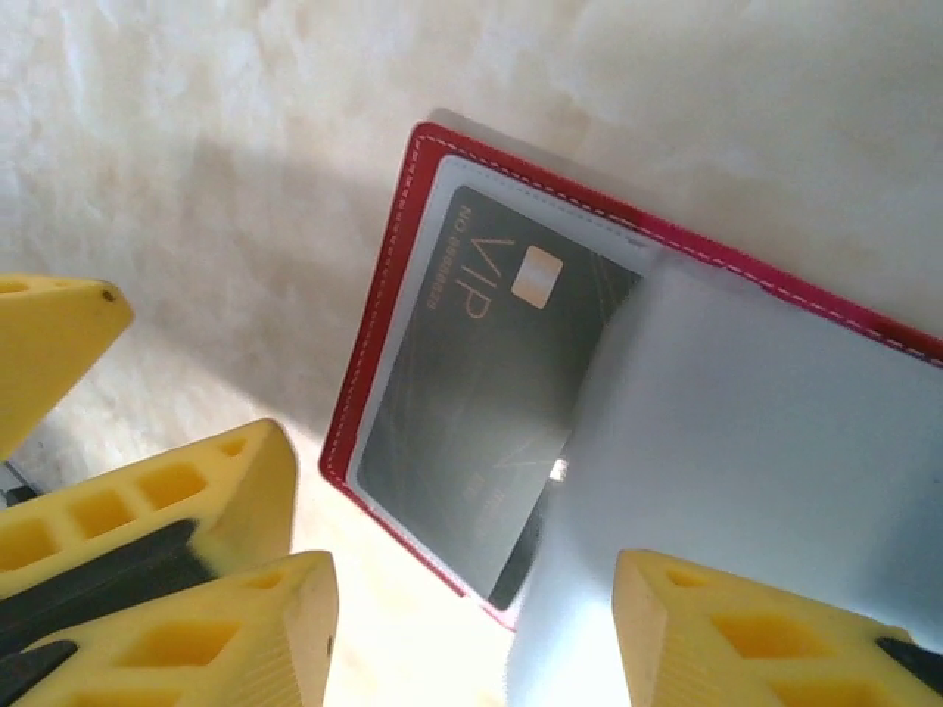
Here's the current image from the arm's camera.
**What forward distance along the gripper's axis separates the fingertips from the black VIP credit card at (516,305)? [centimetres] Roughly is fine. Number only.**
5

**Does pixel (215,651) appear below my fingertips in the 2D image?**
yes

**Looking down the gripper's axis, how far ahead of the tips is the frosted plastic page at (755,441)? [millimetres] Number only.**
16

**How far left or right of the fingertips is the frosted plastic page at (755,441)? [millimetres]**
right by 49

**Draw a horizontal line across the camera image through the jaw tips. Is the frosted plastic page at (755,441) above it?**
yes

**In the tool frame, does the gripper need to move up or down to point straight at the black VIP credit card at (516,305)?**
up

